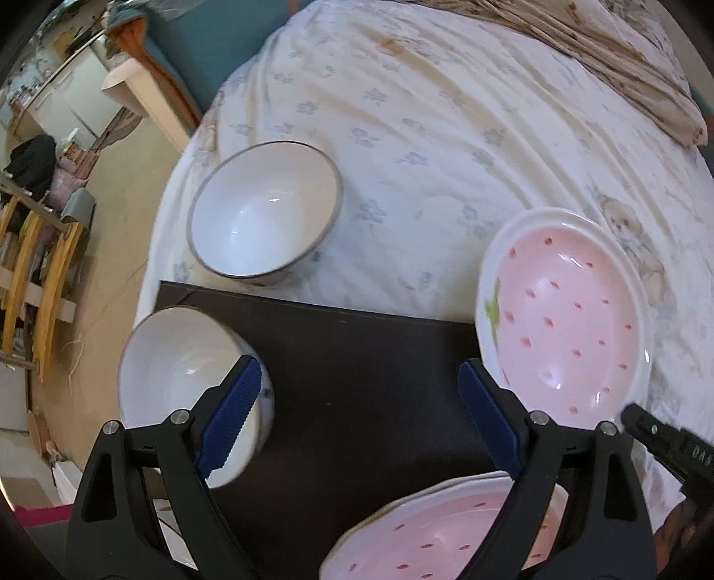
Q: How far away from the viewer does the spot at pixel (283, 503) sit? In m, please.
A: 0.153 m
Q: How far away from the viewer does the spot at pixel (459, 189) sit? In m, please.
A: 0.226 m
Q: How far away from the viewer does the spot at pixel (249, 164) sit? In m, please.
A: 0.189 m
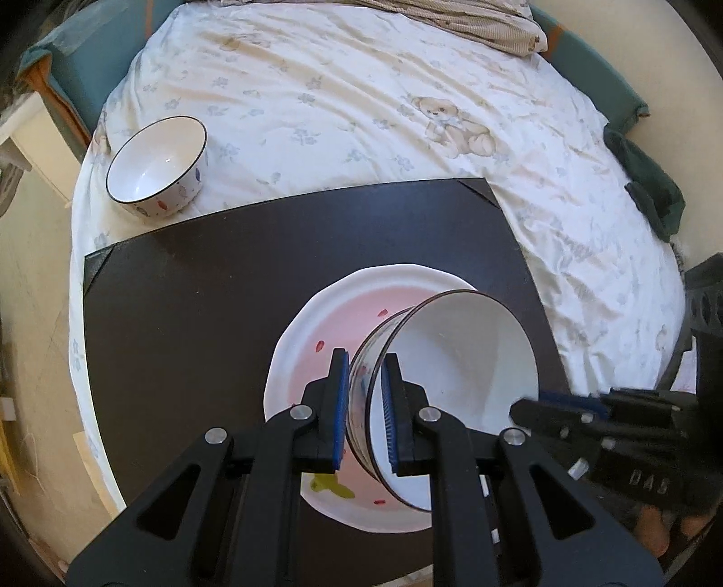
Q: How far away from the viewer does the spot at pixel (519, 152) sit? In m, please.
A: 0.323 m
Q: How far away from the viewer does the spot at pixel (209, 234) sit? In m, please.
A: 0.225 m
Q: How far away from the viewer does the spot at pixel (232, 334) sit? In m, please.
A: 0.205 m
